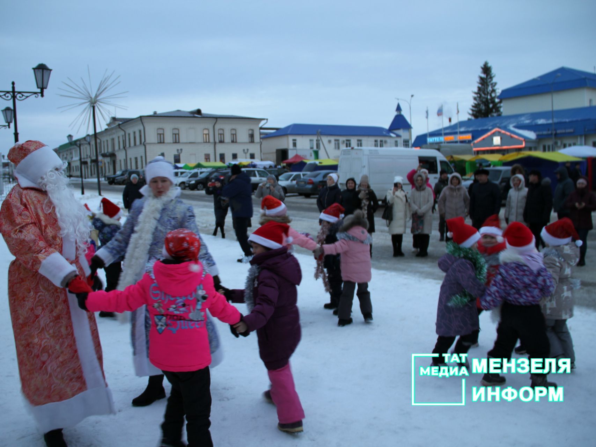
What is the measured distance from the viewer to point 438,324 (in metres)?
3.78

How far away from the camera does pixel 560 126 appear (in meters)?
35.7

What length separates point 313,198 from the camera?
24.8m

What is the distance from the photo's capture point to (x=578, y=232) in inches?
324

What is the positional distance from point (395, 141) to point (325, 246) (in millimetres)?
71573

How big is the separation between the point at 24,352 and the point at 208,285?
1137 mm

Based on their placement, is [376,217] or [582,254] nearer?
[582,254]

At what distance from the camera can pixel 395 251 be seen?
9.38 meters

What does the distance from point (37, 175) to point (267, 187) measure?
849cm

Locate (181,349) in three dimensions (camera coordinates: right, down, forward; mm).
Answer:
(-648, 701, 2501)

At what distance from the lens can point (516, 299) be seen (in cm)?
331

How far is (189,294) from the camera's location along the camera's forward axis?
250 cm

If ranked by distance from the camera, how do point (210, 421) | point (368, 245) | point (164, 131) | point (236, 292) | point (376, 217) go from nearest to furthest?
point (210, 421) < point (236, 292) < point (368, 245) < point (376, 217) < point (164, 131)

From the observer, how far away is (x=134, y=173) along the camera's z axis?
9.56 metres

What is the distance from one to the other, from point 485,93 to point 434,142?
142ft

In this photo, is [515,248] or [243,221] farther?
[243,221]

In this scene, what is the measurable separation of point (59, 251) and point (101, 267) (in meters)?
0.41

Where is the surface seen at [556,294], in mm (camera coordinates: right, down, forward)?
(2084, 574, 3650)

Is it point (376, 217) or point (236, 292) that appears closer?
point (236, 292)

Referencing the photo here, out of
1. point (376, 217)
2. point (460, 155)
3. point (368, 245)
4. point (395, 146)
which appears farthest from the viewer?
point (395, 146)

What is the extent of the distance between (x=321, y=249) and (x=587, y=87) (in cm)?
5480

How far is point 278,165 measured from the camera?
6661cm

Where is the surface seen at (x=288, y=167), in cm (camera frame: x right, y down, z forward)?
(-103, -588, 4696)
